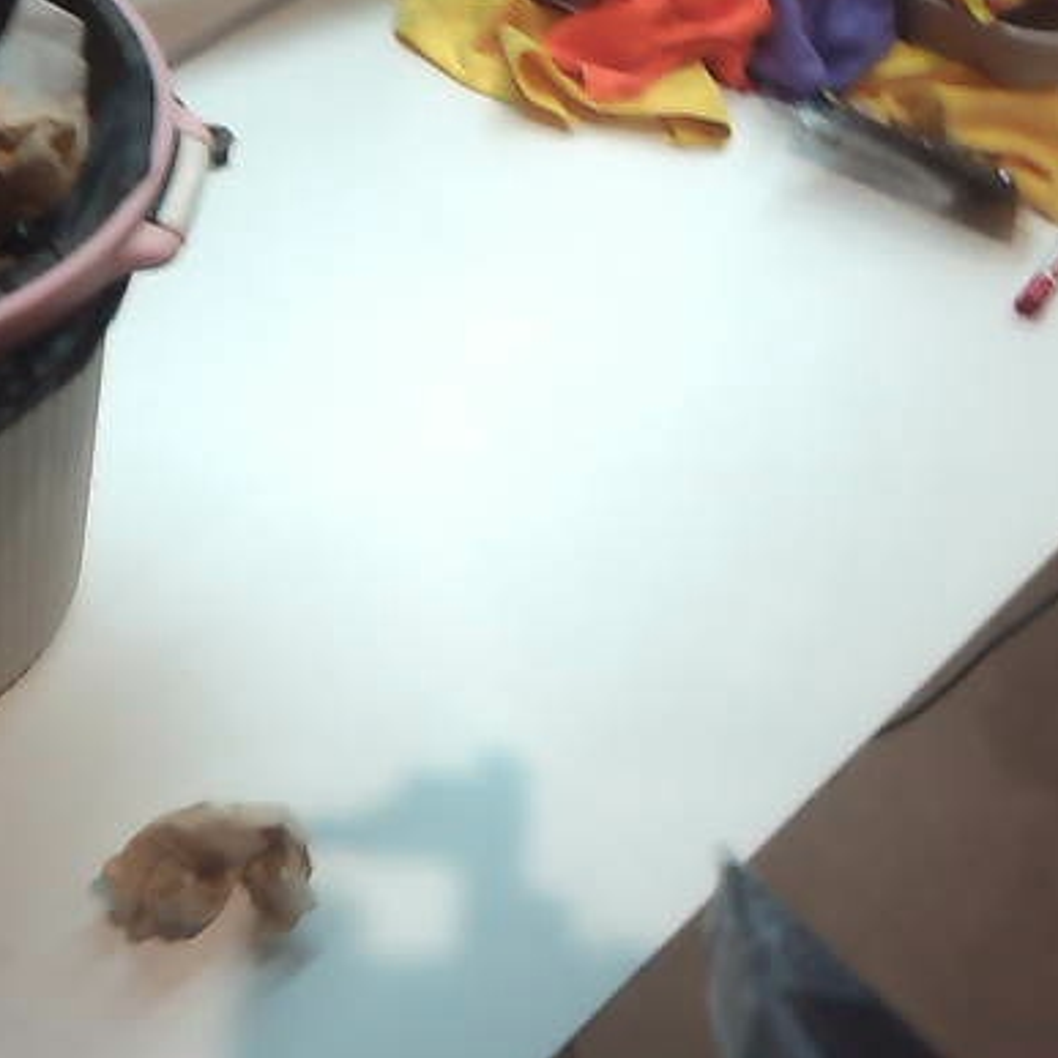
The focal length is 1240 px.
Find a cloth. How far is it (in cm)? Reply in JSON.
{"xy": [829, 34], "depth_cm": 91.6}
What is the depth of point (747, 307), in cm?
77.7
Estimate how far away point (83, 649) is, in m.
0.553
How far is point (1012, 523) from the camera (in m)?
0.690
